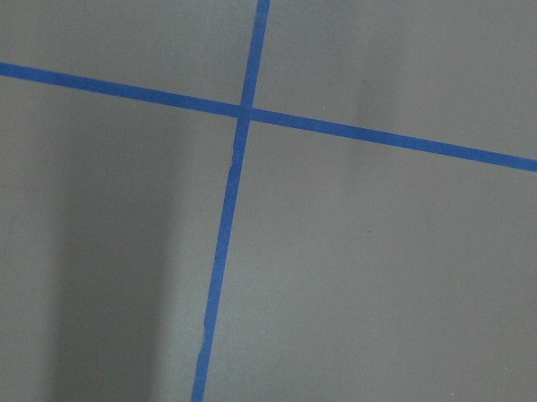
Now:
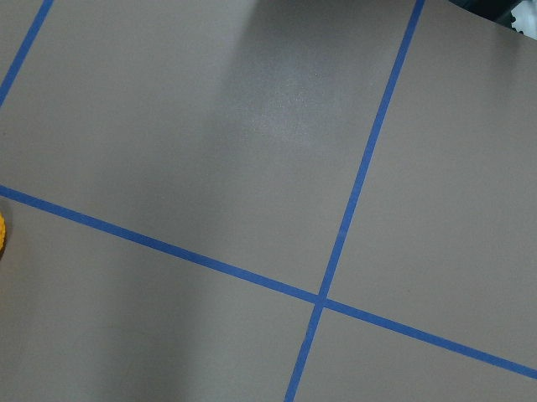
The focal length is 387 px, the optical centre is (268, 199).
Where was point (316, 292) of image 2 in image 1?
[238, 103]
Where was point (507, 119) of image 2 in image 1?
out of view
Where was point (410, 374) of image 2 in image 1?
[378, 191]
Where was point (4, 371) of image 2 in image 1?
out of view
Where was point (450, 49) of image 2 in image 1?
out of view
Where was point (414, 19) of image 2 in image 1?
out of view
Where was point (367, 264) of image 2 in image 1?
[302, 54]
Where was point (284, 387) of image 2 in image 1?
[216, 228]
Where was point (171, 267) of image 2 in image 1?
[34, 98]
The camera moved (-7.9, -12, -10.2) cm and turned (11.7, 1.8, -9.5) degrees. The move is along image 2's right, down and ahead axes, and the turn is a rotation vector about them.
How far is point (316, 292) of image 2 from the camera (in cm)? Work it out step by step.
Same point in image 1: (238, 103)
Lens distortion: small
Corrected for the turn = (238, 103) rotated by (-11.7, -1.8, 9.5) degrees = (236, 179)
Disparity in y = 179 - 292 = -113 px
Pixels from centre = 179 - 199 = -20 px
Depth = (focal length * move down - pixels from centre * move ahead) / disparity = (387 * (-12) - (-20) * (-10.2)) / (-113) = (-4644 - 204) / (-113) = -4848 / (-113) = 42.9 cm
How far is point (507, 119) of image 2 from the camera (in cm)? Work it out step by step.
Same point in image 1: out of view, so can't triangulate
Depth by eye ~ 47.8 cm
